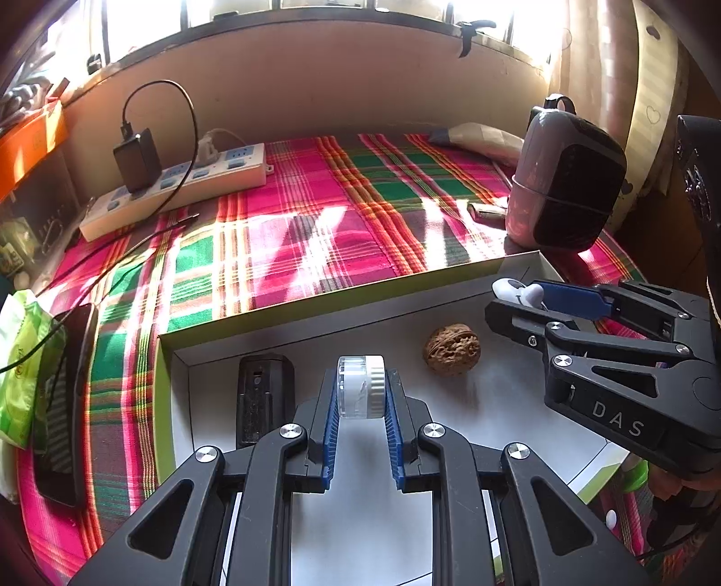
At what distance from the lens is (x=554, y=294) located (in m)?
0.139

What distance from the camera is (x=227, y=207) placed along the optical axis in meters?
0.234

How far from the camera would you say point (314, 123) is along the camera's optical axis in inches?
14.16

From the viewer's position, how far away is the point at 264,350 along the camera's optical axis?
14.8 centimetres

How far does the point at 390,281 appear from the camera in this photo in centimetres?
13.8

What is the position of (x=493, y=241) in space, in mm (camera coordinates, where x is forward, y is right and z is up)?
(221, 118, 57)

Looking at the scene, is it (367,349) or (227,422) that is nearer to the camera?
(227,422)

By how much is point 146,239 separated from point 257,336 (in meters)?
0.196

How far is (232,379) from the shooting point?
136mm

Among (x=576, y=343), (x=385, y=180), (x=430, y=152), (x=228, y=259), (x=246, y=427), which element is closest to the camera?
(x=576, y=343)

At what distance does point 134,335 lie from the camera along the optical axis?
14.7 centimetres

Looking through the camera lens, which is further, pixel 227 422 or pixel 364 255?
pixel 364 255

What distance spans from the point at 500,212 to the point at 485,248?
0.197 feet

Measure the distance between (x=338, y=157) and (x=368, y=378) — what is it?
0.298 m

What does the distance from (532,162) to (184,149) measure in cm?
45.1

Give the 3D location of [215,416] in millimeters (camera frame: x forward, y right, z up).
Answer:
(123, -75, -58)

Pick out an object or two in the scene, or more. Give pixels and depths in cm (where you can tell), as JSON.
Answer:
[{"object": "phone", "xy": [68, 406]}, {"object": "white box", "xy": [455, 289], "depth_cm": 16.1}, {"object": "white cap", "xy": [362, 386], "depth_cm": 10.1}, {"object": "walnut", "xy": [452, 348], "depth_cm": 13.0}, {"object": "toy", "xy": [518, 291], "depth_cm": 13.6}]

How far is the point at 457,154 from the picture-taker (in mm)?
347
